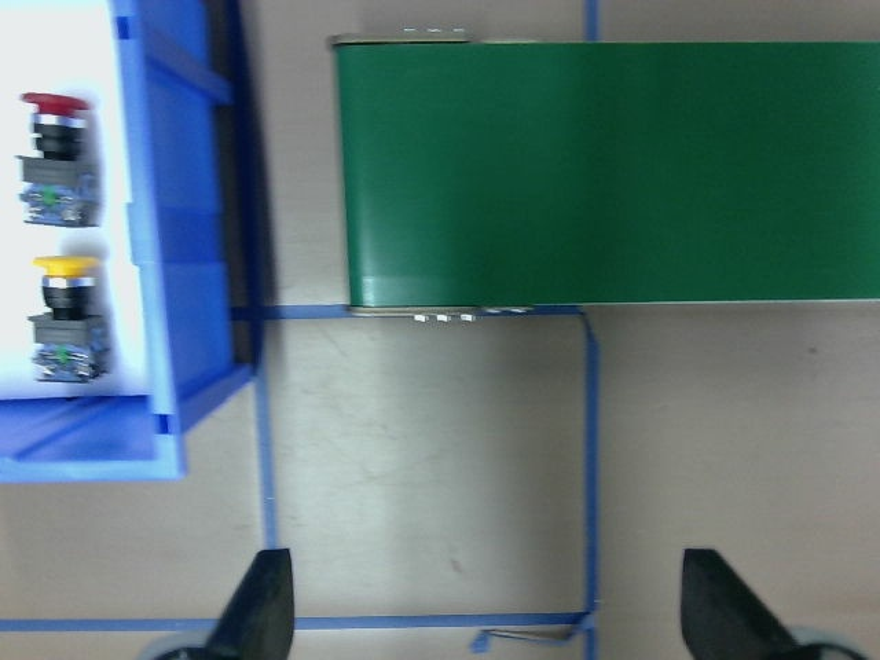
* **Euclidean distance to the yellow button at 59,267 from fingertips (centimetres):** 35.6
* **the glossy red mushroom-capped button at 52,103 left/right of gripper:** left
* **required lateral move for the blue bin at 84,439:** left
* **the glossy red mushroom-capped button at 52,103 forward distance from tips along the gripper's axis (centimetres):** 23.1
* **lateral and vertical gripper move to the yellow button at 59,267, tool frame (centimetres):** 25.2 to the left, 7.1 up
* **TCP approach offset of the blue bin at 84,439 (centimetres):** 19.4
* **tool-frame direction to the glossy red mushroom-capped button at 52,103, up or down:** up
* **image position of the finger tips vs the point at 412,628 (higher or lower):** higher
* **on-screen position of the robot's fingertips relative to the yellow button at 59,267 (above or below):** below
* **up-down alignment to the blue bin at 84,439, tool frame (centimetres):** 2.5 down
